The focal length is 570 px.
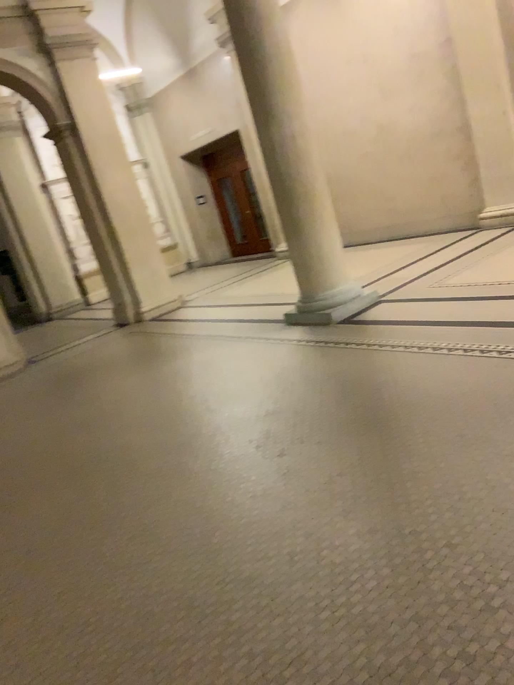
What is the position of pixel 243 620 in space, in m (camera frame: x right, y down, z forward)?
(-0.04, 1.01, 2.02)

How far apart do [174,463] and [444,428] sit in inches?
62.4

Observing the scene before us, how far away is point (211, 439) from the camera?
3.66 metres

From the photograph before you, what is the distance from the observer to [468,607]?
180 centimetres

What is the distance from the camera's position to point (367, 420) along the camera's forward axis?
3.29 meters

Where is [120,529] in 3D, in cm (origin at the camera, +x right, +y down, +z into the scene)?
(-68, 98, 286)

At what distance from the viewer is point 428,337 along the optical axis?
14.1 feet

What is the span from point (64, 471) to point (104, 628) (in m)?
1.79

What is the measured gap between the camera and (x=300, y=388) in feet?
13.4

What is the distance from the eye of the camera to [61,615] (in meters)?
2.34

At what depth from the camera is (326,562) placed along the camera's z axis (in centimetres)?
219

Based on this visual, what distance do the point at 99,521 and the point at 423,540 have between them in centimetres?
170

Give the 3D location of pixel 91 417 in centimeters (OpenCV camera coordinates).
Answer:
(-138, 69, 478)

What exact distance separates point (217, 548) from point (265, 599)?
0.44 metres

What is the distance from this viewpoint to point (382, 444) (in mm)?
2961

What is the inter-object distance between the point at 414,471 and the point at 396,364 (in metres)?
1.45

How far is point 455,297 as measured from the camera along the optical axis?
5.00m

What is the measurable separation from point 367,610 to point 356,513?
1.85 feet
